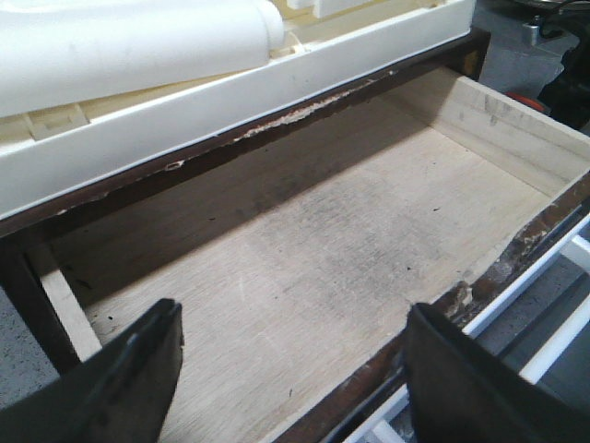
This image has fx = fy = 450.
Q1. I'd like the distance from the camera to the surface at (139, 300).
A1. 0.253 m

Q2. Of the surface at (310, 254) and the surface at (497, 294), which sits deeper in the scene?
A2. The surface at (310, 254)

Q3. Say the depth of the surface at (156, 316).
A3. 0.098 m

